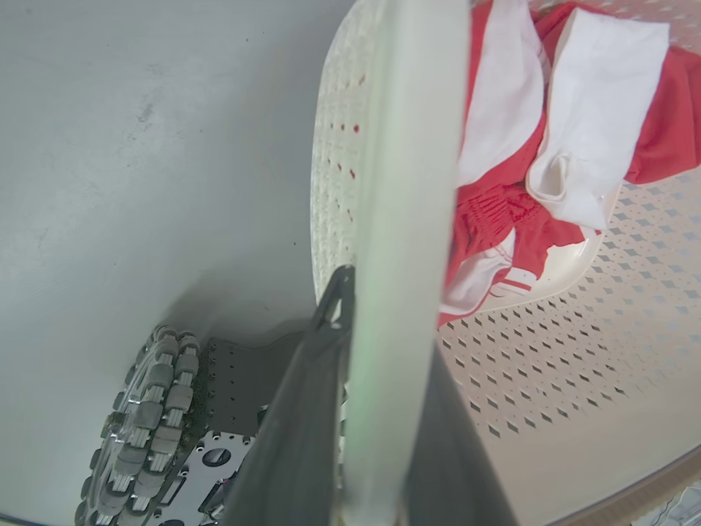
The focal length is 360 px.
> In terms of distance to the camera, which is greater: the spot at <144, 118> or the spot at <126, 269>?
The spot at <126, 269>.
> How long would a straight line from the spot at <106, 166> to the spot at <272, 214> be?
11.4 cm.
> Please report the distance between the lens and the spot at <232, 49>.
23.7 cm.
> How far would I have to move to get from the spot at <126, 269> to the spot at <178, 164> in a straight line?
9.1 cm.
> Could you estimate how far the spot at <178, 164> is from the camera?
25.7 cm.
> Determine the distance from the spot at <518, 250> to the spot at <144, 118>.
25.4 cm.
